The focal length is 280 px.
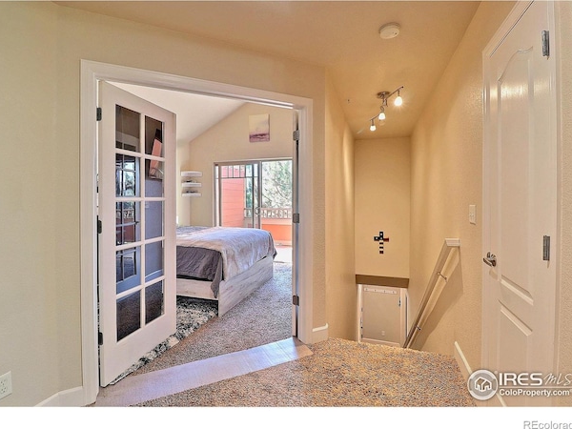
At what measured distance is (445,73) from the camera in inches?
98.3

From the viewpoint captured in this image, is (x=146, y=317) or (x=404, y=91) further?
(x=404, y=91)

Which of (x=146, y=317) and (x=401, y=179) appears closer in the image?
(x=146, y=317)

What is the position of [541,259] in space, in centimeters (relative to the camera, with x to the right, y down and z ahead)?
(95, 17, 108)

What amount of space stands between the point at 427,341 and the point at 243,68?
333 cm

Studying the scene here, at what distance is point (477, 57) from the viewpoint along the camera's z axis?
173 cm

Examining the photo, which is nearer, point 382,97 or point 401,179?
point 382,97

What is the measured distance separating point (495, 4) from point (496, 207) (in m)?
1.04

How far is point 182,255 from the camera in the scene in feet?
10.6

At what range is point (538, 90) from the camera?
1.10 meters

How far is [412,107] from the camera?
3530 mm

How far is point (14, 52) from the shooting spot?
1423 millimetres

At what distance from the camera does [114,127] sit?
190cm

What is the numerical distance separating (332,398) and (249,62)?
2.35m

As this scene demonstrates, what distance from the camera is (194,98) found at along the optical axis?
5268 millimetres

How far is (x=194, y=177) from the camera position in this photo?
6.84 m

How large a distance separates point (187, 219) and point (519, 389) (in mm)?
6477

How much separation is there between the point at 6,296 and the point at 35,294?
0.12 m

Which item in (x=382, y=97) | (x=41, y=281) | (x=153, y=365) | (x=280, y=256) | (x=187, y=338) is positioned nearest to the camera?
(x=41, y=281)

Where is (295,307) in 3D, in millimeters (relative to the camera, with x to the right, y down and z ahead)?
(76, 807, 2460)

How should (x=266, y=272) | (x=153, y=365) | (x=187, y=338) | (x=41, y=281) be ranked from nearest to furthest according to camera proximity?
(x=41, y=281), (x=153, y=365), (x=187, y=338), (x=266, y=272)

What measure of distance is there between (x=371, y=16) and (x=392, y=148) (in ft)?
12.1

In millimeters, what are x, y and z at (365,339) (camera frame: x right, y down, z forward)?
(1768, 2795, 6354)
